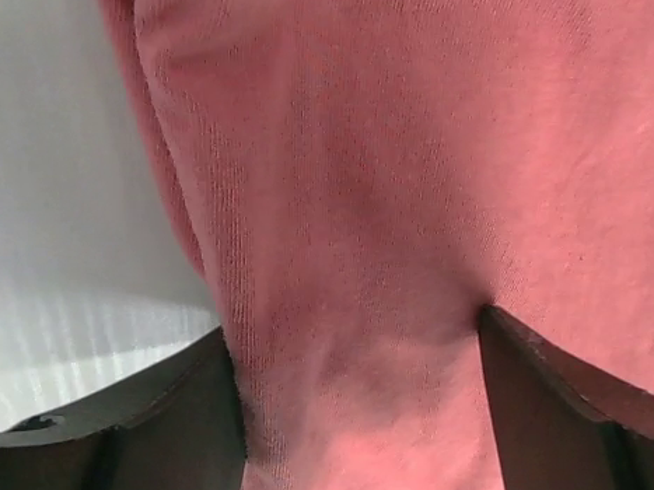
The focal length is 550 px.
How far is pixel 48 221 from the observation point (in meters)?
0.123

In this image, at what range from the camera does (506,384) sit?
11.6cm

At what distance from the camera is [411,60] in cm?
11.0

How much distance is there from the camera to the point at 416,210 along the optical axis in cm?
12.5

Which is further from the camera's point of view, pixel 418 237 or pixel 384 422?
pixel 384 422

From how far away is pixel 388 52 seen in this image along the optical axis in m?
0.108

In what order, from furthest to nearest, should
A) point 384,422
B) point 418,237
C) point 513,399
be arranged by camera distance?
point 384,422, point 418,237, point 513,399

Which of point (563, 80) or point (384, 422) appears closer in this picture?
point (563, 80)

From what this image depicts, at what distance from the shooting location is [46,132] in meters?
0.113

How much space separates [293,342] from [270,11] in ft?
0.228

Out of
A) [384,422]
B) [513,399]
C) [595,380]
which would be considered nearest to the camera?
[595,380]

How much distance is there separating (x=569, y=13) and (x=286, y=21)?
6.1 centimetres

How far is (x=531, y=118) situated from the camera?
0.123 metres

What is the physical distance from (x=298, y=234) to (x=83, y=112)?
1.92 inches

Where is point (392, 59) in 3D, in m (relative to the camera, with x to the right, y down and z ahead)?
(0.013, -0.037, 0.109)

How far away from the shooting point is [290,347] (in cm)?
12.7

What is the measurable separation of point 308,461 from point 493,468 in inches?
3.08

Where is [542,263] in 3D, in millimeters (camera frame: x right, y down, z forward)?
(59, 5, 145)

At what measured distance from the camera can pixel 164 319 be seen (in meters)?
0.143

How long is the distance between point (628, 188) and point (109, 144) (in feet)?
0.423

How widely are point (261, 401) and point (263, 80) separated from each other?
0.070 meters

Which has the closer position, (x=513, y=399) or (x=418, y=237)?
(x=513, y=399)

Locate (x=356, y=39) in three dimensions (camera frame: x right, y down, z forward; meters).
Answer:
(0.006, -0.040, 0.106)
